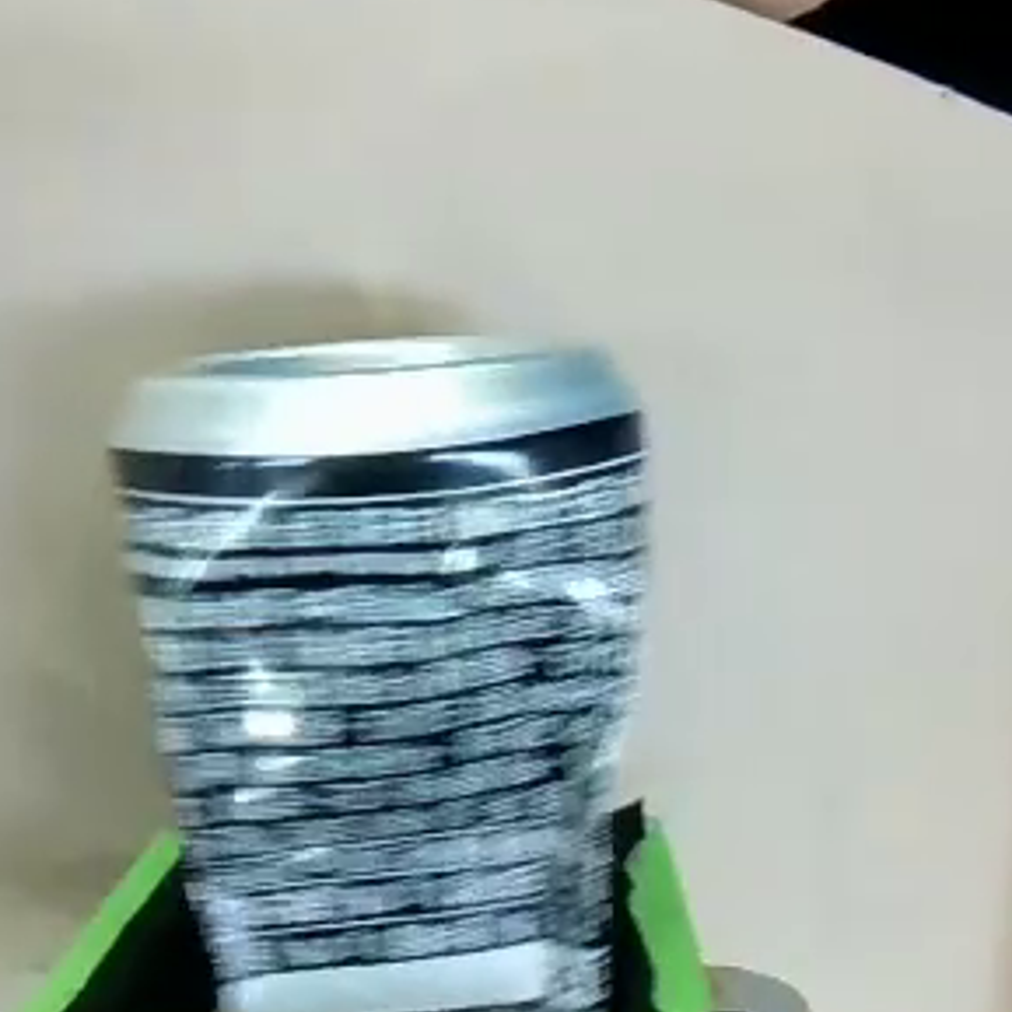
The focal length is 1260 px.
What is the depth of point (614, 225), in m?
0.152
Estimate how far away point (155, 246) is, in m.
0.138
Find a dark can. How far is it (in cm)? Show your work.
Position in the image: (397, 772)
Edges: (185, 841), (608, 824)
Size in pixels = √((608 − 185)² + (841 − 824)²) = 423 px
Actual size ≈ 4.3 cm
Distance = focal length × actual size / size in pixels = 1260 × 4.3 / 423 = 12.8 cm
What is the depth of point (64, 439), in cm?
13.9
